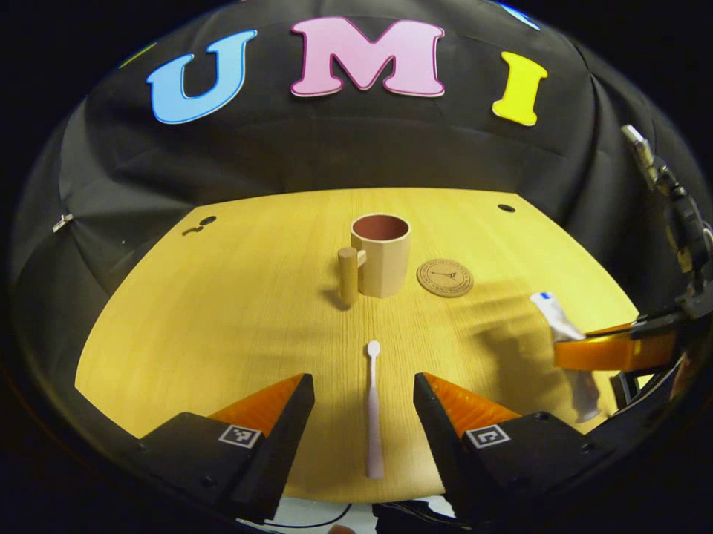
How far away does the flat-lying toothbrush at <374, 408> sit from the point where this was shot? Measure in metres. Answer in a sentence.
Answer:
The camera's distance to the flat-lying toothbrush at <374, 408> comes out to 0.189 metres.
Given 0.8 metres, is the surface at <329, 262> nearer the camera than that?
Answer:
Yep
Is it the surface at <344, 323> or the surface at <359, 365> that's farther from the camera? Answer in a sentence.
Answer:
Comparing how far the surface at <344, 323> and the surface at <359, 365> are from the camera, the farther is the surface at <344, 323>.
